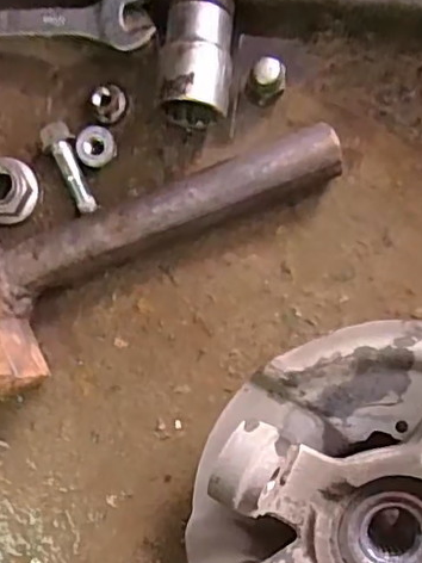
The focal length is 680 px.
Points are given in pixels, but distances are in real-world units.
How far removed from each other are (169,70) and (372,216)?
5.83 inches

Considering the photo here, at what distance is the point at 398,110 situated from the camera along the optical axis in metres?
0.45

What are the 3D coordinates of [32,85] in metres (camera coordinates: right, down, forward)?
(-0.113, -0.120, 0.477)

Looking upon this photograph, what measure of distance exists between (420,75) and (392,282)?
0.406 ft

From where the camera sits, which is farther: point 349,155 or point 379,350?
point 349,155

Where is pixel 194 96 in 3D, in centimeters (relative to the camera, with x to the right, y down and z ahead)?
(-0.8, -10.2, 42.4)

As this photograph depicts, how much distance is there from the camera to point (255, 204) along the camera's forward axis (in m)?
0.43

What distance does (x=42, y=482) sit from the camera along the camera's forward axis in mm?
450

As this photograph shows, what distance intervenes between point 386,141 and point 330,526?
24.5cm

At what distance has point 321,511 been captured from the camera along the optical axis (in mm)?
328

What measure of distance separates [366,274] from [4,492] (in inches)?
11.18

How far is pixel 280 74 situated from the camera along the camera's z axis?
1.444ft

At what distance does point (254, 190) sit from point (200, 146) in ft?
0.20

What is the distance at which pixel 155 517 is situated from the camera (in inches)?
17.26

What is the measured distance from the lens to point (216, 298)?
0.45 meters

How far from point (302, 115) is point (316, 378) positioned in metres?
0.17

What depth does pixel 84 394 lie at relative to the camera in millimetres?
453

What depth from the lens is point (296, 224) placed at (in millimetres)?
449

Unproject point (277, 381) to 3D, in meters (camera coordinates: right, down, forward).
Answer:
(0.037, 0.056, 0.378)
